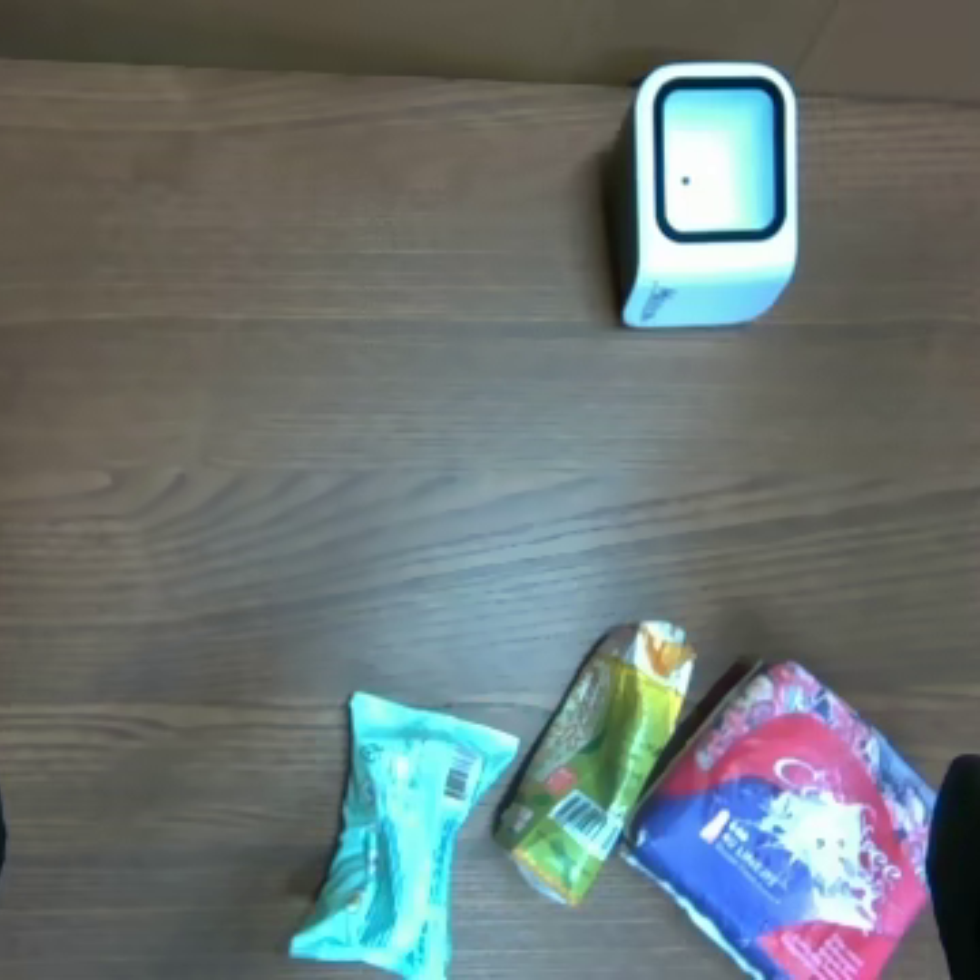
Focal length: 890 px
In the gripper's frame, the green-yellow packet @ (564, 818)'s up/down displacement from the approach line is 24cm down.
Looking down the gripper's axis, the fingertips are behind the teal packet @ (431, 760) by 26cm.
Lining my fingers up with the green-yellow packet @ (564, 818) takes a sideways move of 5cm right.
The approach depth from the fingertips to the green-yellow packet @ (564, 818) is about 23cm.
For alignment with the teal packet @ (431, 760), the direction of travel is left.
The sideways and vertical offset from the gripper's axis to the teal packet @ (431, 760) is 1cm left and 23cm down.
